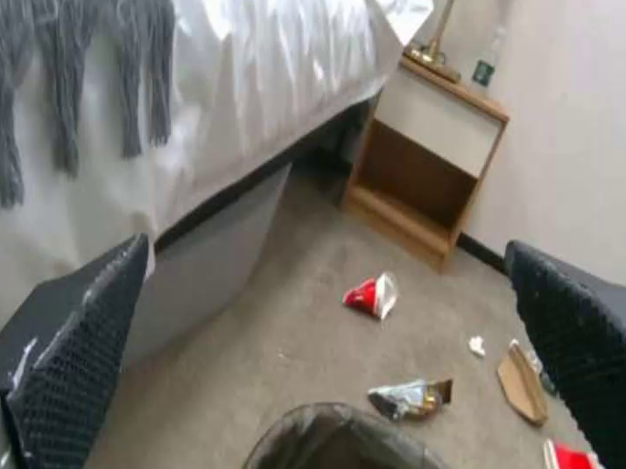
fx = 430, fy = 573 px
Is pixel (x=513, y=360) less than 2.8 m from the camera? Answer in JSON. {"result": true}
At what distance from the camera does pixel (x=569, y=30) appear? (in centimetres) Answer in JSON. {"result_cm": 144.7}
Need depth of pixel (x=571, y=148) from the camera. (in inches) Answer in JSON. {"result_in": 60.1}
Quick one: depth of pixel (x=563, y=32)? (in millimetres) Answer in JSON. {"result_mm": 1452}
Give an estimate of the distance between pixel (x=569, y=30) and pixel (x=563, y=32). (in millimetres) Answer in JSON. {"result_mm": 17}
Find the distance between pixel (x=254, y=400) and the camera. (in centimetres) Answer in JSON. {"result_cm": 73.4}
